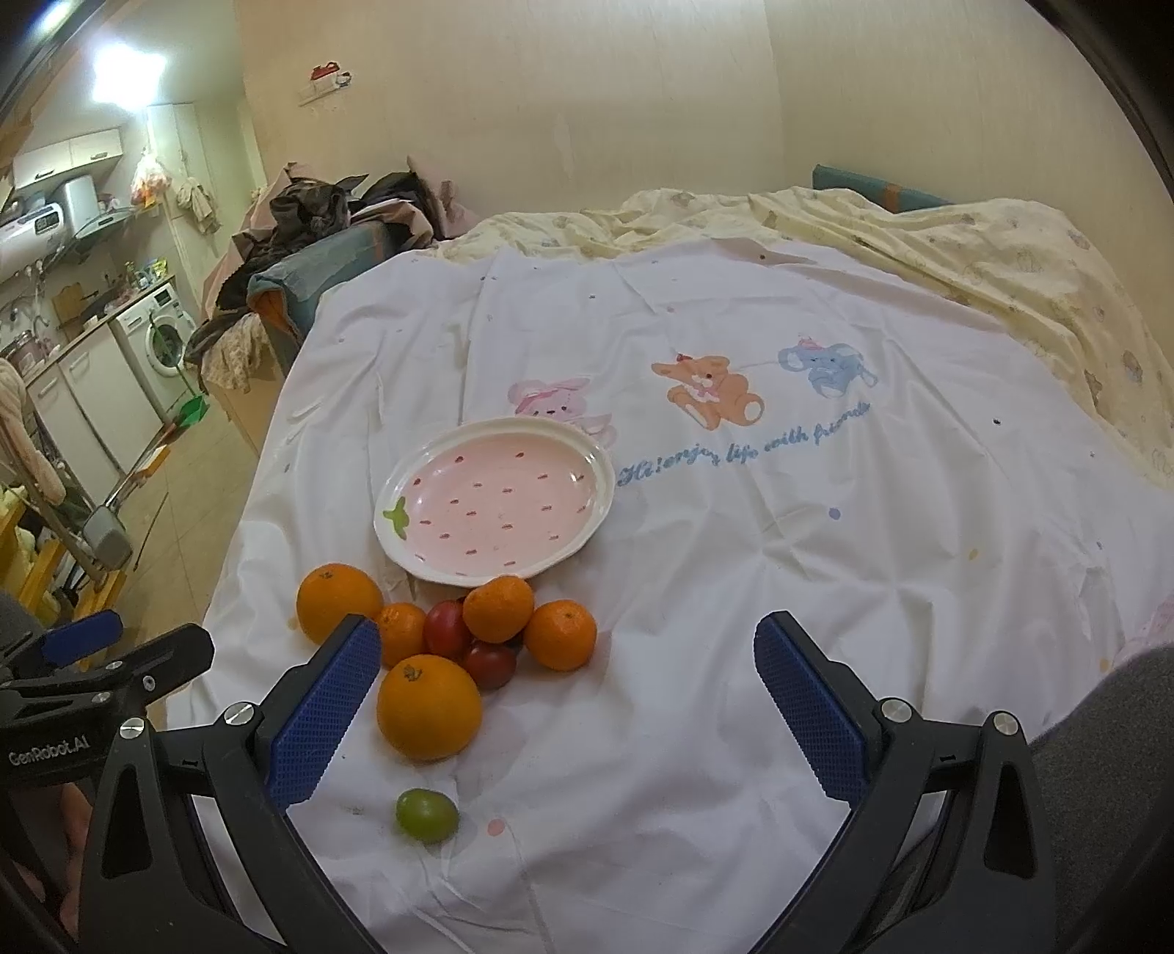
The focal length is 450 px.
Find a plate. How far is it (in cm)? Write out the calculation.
Pixel: (502, 508)
Endpoints: (374, 521), (615, 480)
Size in pixels = sqrt((615 - 374)**2 + (521 - 480)**2) = 244 px
Actual size ~ 19.7 cm
Distance = focal length * actual size / size in pixels = 450 * 19.7 / 244 = 36.3 cm
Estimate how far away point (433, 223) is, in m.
1.212
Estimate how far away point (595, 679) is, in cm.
24.6
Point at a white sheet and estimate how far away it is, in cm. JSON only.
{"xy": [771, 587], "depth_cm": 28.0}
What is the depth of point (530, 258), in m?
0.811
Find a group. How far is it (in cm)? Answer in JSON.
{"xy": [338, 601], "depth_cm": 26.4}
